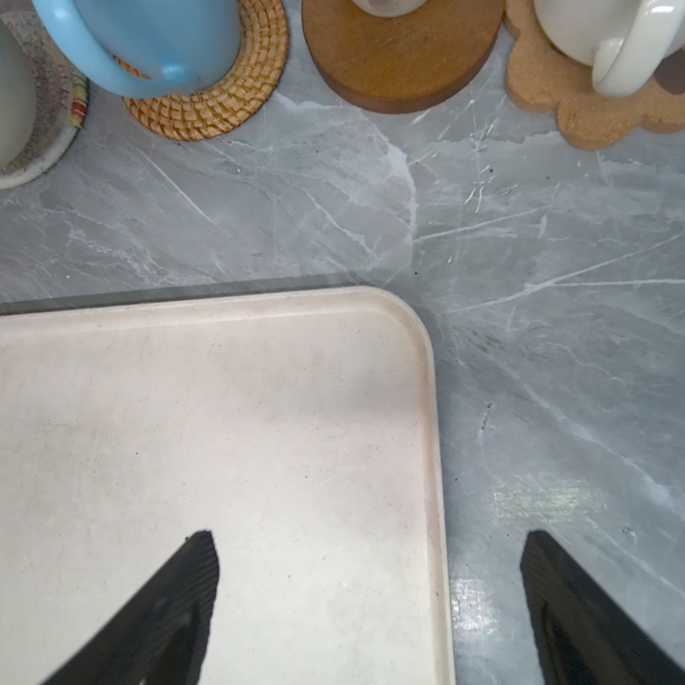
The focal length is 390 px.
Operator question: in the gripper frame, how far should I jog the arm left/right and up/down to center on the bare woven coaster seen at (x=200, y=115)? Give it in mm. left: 97, then up: 92
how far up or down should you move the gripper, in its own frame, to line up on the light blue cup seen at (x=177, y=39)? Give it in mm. up: 121
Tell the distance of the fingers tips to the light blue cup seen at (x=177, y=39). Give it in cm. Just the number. 21.8
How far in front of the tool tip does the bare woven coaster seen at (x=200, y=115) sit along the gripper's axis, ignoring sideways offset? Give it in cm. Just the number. 18.7
